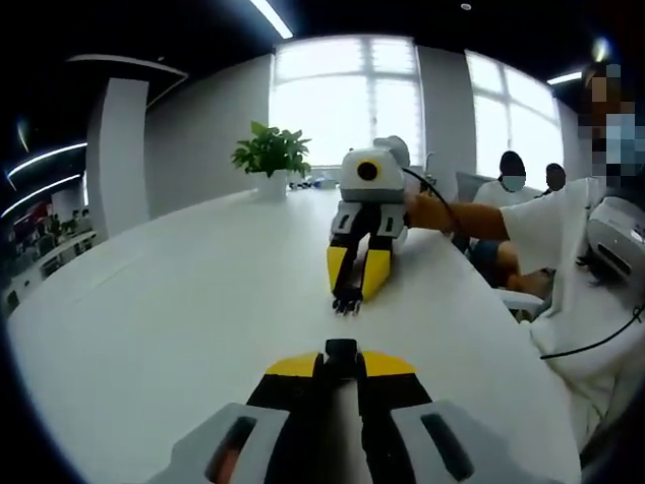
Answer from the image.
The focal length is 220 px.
Of the two, the white table seen at (151, 303) and pixel (206, 173), which is closest to the camera?
=> The white table seen at (151, 303).
Of the two, pixel (331, 416) and pixel (148, 264), which is closest to the camera?
=> Pixel (331, 416).
Of the two, pixel (299, 381) and pixel (295, 339), which is closest to the camera?
=> Pixel (299, 381).
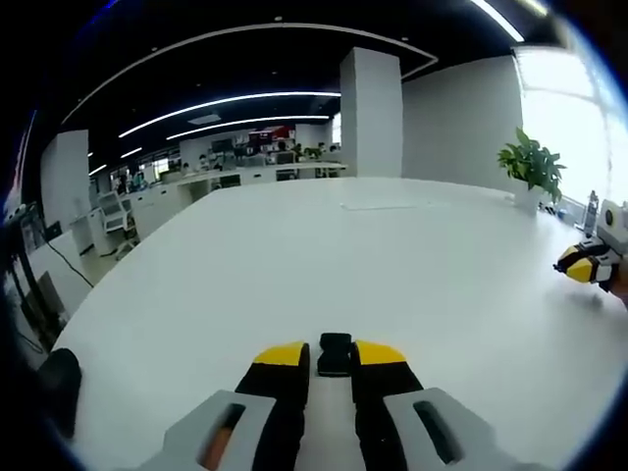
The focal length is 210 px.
Of the two, the buckle seen at (335, 353) and the white table seen at (393, 265), which is closest to the camera?
=> The buckle.
Of the two, pixel (245, 237) and the white pillar seen at (372, 113), which is closest to the camera?
=> Pixel (245, 237).
Of the two, pixel (276, 143) and pixel (435, 242), which is closest to the camera?
=> Pixel (435, 242).
